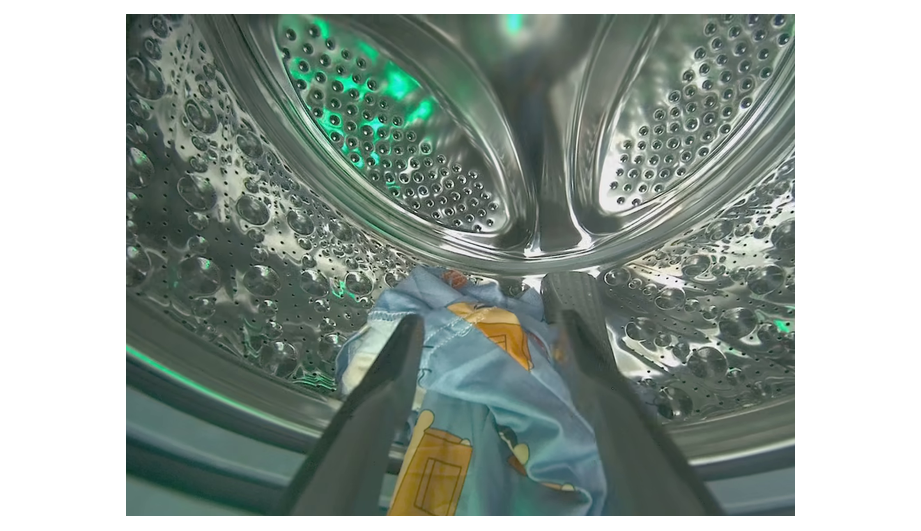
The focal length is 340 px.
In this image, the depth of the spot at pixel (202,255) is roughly 229 mm.
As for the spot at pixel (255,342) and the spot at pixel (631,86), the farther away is the spot at pixel (631,86).
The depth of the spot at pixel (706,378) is 214 mm.
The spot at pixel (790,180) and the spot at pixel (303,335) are 370 mm apart.
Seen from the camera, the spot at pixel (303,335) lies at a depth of 247 mm.
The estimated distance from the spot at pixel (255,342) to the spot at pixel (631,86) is 335 mm.
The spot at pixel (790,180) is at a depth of 227 mm.
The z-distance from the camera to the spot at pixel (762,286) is 220 mm.
